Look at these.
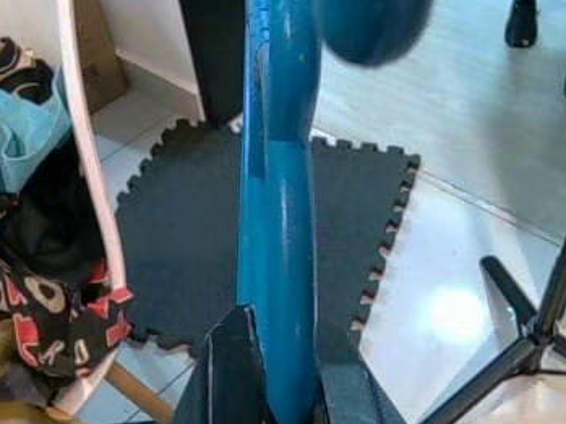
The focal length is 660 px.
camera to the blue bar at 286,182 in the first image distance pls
3.4 inches
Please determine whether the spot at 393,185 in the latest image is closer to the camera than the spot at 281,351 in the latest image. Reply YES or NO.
NO
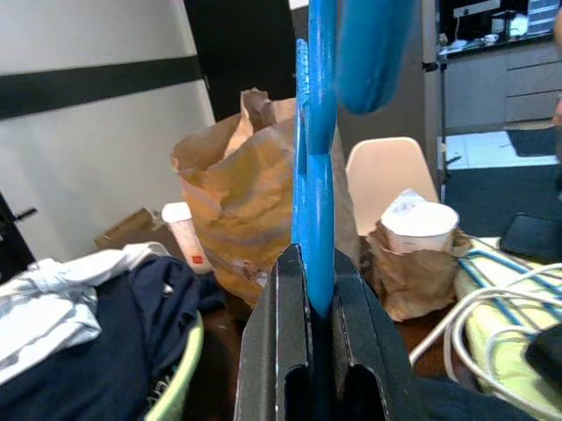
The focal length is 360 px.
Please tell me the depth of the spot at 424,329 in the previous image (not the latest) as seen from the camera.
41.0 inches
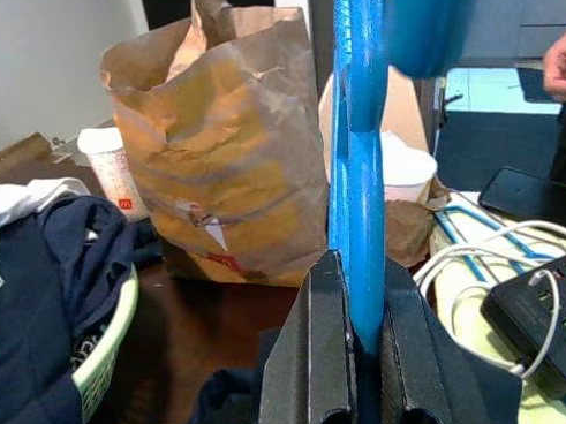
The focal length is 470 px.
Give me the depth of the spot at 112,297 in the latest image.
15.4 inches
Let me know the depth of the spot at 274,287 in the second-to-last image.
3.2 inches
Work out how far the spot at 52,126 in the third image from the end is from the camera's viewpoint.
18.2 inches
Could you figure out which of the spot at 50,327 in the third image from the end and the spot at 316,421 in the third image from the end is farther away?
the spot at 50,327 in the third image from the end
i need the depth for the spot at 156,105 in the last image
13.9 inches
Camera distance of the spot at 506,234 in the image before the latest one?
20.6 inches
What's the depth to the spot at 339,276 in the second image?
3.3 inches
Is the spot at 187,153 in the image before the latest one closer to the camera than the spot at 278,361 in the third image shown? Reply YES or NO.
NO
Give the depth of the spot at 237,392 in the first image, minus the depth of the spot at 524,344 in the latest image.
-10.6 inches
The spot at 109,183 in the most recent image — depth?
23.4 inches
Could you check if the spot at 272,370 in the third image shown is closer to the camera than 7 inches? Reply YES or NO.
YES
